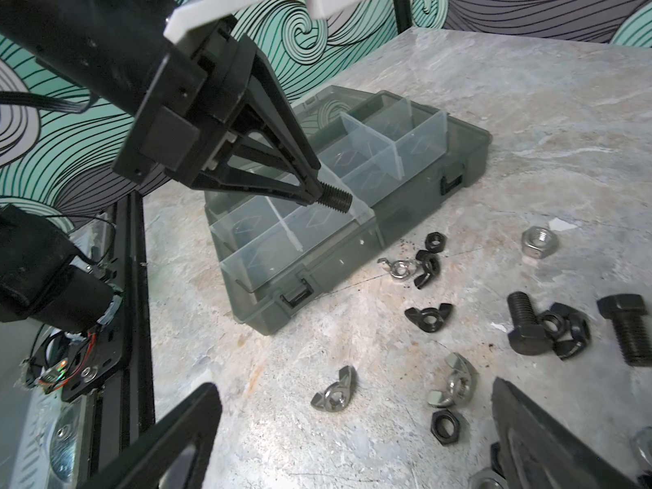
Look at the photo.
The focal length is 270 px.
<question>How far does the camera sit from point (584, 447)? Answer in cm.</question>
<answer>5.9 cm.</answer>
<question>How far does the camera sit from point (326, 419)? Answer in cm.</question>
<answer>21.5 cm.</answer>
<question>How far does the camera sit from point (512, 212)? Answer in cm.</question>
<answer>25.6 cm.</answer>
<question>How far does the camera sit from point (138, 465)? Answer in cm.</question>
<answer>6.9 cm.</answer>
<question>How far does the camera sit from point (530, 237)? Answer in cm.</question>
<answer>22.8 cm.</answer>
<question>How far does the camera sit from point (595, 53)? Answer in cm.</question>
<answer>34.7 cm.</answer>
